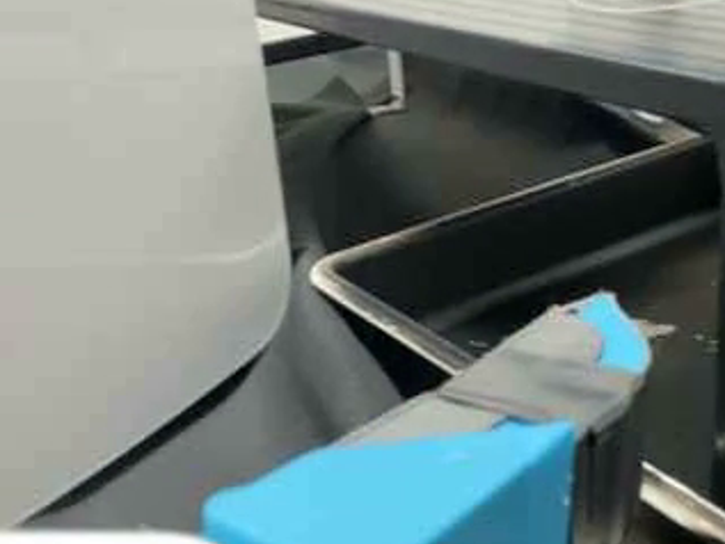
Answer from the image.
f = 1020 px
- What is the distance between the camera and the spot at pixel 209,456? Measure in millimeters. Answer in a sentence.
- The camera sees the spot at pixel 209,456 at a depth of 339 millimeters.
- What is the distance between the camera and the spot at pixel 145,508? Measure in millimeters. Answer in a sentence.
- The camera sees the spot at pixel 145,508 at a depth of 320 millimeters.
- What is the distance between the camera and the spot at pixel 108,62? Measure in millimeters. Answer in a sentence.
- The camera sees the spot at pixel 108,62 at a depth of 310 millimeters.
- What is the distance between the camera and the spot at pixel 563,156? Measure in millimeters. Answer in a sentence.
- The camera sees the spot at pixel 563,156 at a depth of 577 millimeters.
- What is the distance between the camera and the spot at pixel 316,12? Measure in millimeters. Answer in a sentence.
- The camera sees the spot at pixel 316,12 at a depth of 365 millimeters.
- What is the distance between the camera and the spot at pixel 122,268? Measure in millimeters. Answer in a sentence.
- The camera sees the spot at pixel 122,268 at a depth of 329 millimeters.
